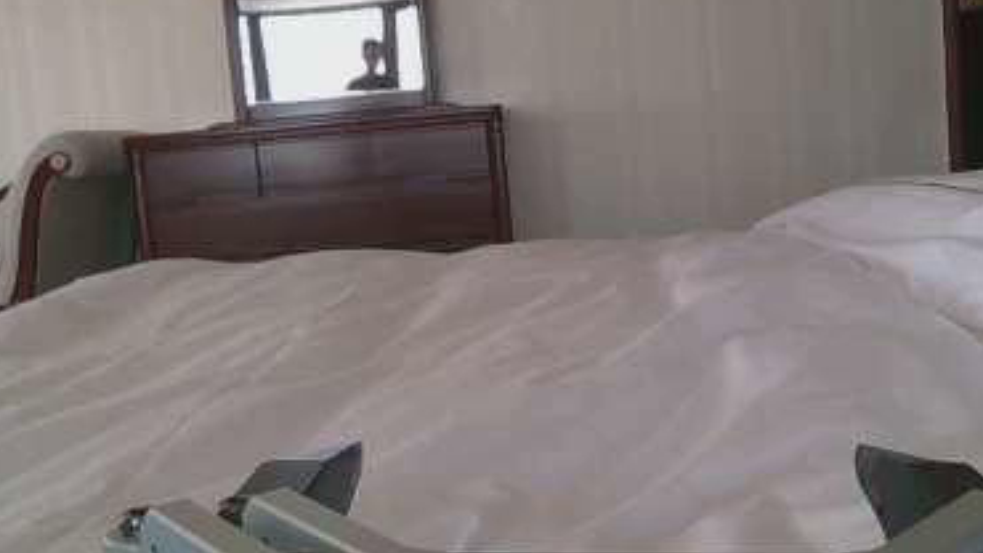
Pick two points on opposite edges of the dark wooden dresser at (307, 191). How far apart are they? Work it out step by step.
Physical size: about 112.1 cm
Edges: (140, 209), (502, 171)
Apparent size = sqrt((502 - 140)^2 + (209 - 171)^2) = 364 px
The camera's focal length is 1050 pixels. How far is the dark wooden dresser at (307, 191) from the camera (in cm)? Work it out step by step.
Distance = focal length * physical size / apparent size = 1050 * 112.1 / 364 = 323.4 cm
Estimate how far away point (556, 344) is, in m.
0.897
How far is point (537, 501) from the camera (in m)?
0.568
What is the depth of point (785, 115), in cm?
371.5
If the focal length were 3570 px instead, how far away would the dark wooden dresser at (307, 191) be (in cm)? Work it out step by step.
Distance = focal length * physical size / apparent size = 3570 * 112.1 / 364 = 1099.4 cm
